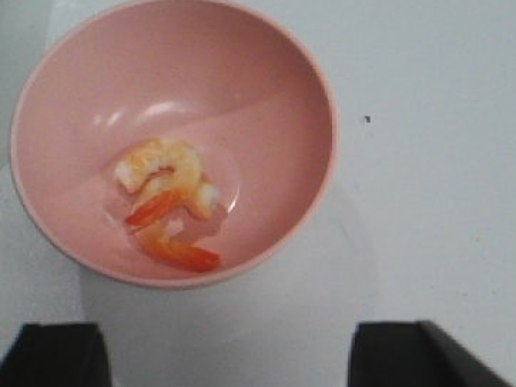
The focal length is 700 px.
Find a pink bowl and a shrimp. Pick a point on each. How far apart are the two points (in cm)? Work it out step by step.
Pink bowl: pixel (198, 70), depth ~ 33.5 cm
Shrimp: pixel (161, 153), depth ~ 33.0 cm
Offset in the image plane ~ 4.3 cm
Depth offset = 33.5 - 33.0 = 0.5 cm
Distance = sqrt(offset in the image plane**2 + depth offset**2) = sqrt(4.3**2 + 0.5**2) = 4.3 cm
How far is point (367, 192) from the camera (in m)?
0.338
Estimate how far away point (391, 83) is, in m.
0.362
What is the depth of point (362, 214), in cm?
33.3
